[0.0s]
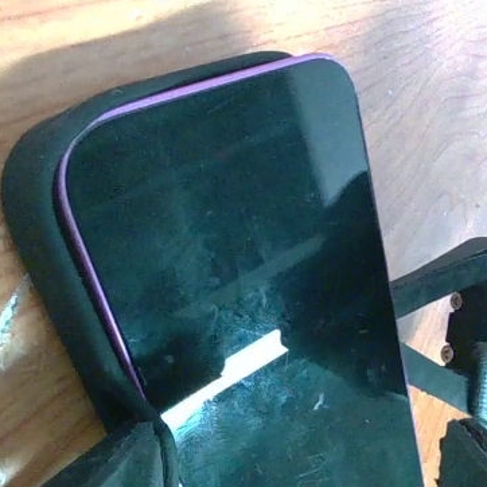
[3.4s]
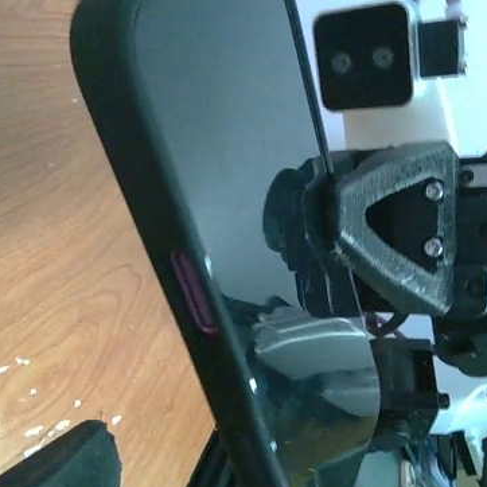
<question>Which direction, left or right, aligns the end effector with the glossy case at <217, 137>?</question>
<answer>left</answer>
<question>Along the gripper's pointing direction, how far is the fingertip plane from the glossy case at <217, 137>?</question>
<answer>2.6 centimeters</answer>
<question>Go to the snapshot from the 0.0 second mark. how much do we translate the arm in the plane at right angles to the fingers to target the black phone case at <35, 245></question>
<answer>left: 4.0 centimeters and up: 4.1 centimeters</answer>
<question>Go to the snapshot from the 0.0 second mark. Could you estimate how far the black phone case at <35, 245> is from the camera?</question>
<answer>7.8 centimeters</answer>
